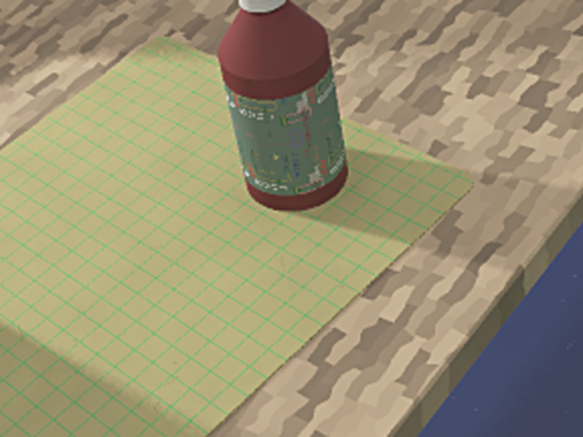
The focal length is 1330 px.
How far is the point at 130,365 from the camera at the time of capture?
807 mm

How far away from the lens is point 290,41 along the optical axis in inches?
31.70

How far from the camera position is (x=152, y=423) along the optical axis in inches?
30.43

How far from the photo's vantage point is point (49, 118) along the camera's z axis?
0.994 meters

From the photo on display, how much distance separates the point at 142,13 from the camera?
107.9cm
